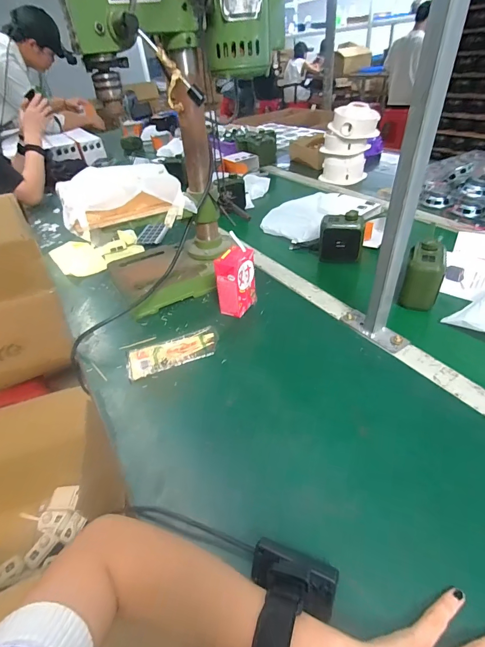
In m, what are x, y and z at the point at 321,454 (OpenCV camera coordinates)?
(0.097, 0.161, 0.420)

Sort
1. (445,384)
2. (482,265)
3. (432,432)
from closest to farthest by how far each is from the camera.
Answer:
(432,432) < (445,384) < (482,265)

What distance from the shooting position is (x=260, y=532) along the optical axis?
0.351 metres

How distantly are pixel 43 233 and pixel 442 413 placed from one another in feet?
3.592

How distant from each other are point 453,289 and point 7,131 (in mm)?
2281

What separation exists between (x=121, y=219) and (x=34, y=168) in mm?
954

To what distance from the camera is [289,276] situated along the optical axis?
2.330ft

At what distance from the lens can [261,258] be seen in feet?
2.538

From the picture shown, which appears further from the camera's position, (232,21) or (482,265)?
(482,265)

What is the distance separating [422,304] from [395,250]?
177 millimetres

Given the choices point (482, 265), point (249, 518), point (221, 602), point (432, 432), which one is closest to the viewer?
point (221, 602)

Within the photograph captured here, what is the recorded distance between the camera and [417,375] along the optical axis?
1.533 ft

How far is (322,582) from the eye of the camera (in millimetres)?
269

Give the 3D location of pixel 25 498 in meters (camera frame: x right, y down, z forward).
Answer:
(-0.876, 0.707, 1.375)

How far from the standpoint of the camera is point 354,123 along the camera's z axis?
1.008 m

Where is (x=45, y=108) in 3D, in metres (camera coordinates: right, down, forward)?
(-0.731, -0.798, 1.262)

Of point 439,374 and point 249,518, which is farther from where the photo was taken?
point 439,374

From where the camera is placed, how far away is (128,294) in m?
0.623

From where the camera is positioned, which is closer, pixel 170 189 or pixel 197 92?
pixel 197 92

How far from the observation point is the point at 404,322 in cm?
64.6

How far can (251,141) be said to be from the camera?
4.518 ft

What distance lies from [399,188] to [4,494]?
5.465ft

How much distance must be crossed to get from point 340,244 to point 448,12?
42.8cm
